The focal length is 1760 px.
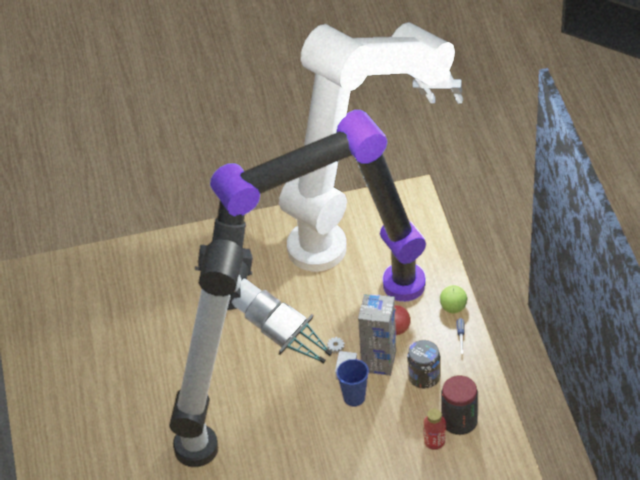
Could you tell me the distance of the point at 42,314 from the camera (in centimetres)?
417.5

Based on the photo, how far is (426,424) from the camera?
12.485 ft

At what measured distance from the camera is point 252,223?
4.332 m

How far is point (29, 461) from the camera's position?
3893 mm

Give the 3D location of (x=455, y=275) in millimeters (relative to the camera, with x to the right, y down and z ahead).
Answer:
(323, 85, 4183)

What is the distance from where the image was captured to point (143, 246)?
4.301 metres

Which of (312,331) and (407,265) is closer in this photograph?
(312,331)

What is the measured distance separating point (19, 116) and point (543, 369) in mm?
1885

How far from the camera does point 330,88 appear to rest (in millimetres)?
3907

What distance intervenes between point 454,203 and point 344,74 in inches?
54.74

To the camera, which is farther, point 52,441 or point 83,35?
point 83,35

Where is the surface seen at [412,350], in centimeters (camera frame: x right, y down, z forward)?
(20.7, 24.7, 392.0)

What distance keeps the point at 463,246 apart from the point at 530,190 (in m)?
0.297

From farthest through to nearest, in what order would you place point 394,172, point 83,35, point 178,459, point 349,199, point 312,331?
point 83,35
point 394,172
point 349,199
point 178,459
point 312,331

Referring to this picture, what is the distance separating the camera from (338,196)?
4.093 meters

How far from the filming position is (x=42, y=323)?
13.635 feet

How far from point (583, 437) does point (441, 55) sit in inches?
44.48
